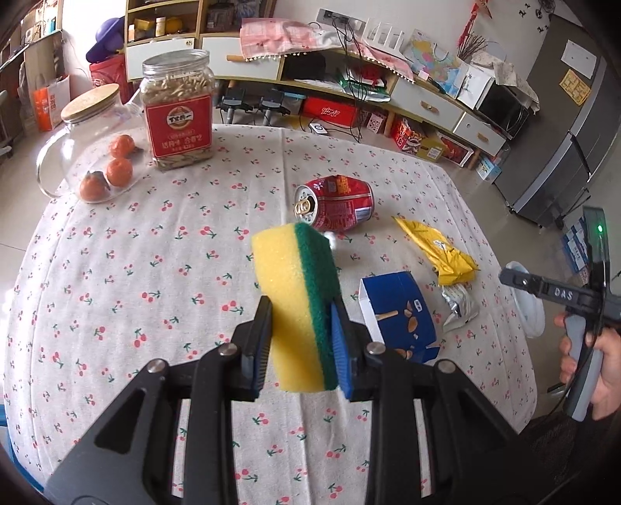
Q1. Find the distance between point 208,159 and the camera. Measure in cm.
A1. 30.0 centimeters

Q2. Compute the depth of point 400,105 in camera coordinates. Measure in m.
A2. 0.996 meters

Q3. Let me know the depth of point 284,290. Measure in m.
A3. 0.108 meters

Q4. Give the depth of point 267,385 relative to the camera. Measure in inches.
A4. 6.6 inches

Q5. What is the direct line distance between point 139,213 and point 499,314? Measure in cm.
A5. 51.7 centimeters

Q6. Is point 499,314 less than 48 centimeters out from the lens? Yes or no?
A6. Yes

